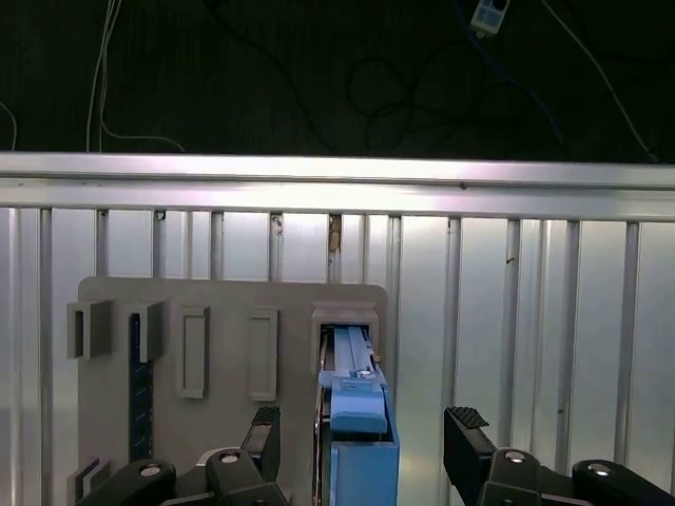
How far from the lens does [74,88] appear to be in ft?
3.684

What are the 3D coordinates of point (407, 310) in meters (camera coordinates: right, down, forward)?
(0.049, 0.035, 0.284)

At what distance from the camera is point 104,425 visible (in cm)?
28.0

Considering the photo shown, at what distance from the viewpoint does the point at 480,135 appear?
1096 millimetres

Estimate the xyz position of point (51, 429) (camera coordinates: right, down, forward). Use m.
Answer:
(-0.200, 0.120, 0.290)

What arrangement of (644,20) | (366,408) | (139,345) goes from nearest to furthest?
(366,408) → (139,345) → (644,20)

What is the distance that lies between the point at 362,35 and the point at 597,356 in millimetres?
1044

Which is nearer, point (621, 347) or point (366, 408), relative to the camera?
point (366, 408)

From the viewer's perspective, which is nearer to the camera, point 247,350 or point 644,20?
point 247,350

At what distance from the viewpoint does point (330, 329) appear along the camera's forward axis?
241mm

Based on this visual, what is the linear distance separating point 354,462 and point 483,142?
1.108 m

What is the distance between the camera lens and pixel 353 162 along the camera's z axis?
0.278 m

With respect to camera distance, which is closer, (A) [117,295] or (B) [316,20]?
(A) [117,295]

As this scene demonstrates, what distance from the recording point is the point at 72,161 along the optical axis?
0.281 metres

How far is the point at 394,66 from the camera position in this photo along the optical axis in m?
1.091

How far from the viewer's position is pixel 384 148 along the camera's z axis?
1.102 m

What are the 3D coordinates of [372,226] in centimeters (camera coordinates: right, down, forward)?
(2.5, -2.2, 28.2)

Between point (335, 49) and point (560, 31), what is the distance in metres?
0.589

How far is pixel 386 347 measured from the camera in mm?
284

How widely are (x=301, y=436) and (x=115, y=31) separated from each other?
1250 millimetres

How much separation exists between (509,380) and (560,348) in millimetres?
41

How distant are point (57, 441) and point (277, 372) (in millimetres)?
167

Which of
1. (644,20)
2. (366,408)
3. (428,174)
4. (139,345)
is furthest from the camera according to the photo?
(644,20)
